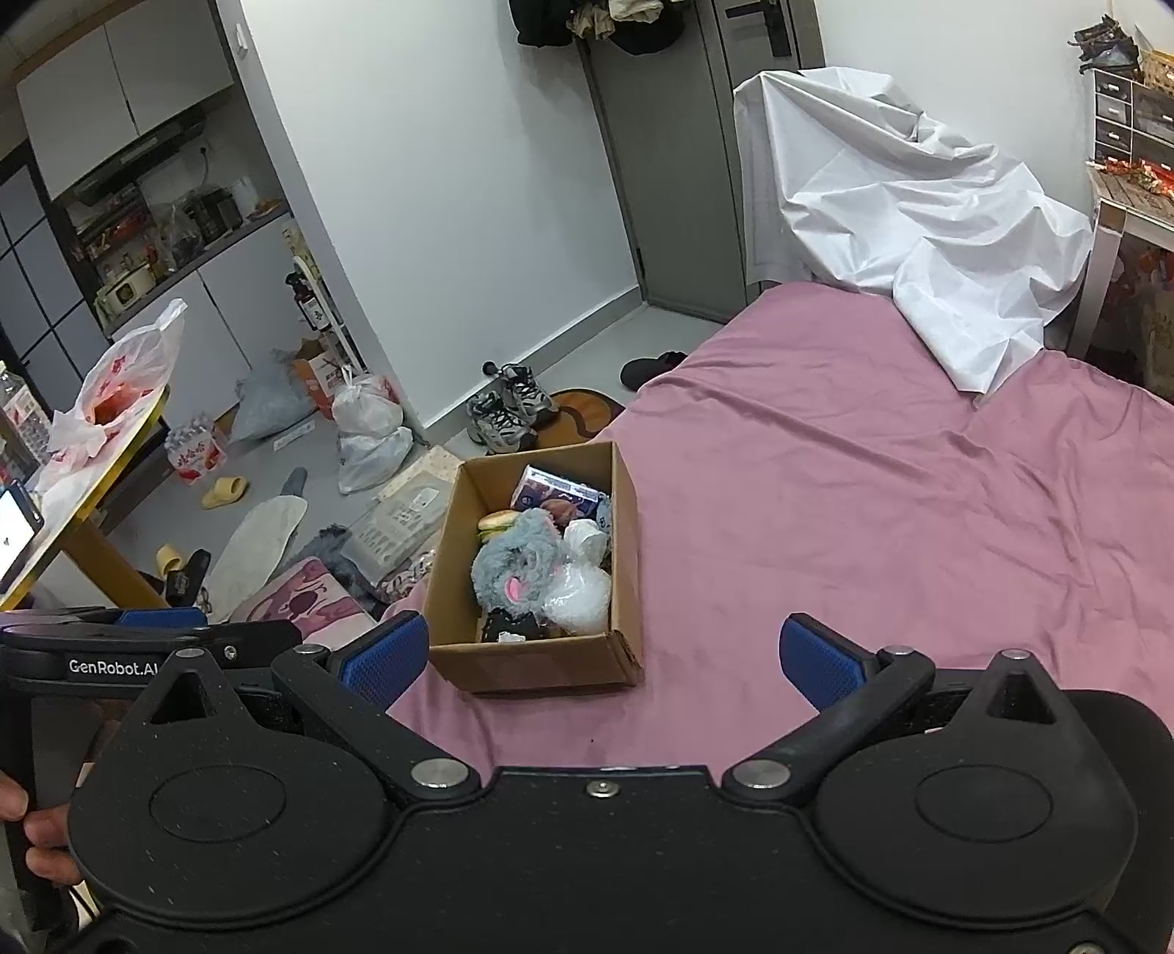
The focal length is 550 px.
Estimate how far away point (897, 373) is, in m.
0.584
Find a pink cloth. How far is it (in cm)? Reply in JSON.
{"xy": [808, 465], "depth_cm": 52.3}
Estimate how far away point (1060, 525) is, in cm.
36.7
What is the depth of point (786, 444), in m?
0.552
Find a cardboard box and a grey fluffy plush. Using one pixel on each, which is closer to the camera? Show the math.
Cardboard box: pixel (605, 660), depth ~ 37.3 cm
Grey fluffy plush: pixel (527, 551), depth ~ 45.5 cm
Compare the depths: 37.3 < 45.5
Closer to the camera: cardboard box
